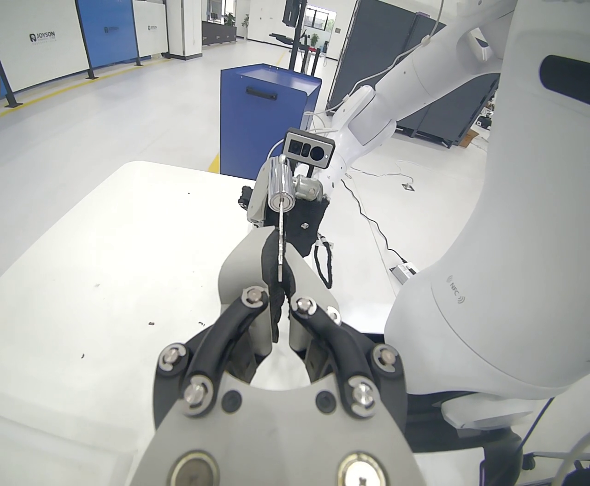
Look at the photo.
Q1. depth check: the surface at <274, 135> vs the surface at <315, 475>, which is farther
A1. I'd go with the surface at <274, 135>.

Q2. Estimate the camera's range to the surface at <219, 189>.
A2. It's 675 mm away.

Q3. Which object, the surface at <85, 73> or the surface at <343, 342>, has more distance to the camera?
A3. The surface at <85, 73> is deeper.

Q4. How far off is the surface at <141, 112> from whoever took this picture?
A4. 2480 mm from the camera.

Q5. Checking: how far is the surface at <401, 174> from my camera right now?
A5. Close to 2645 mm.

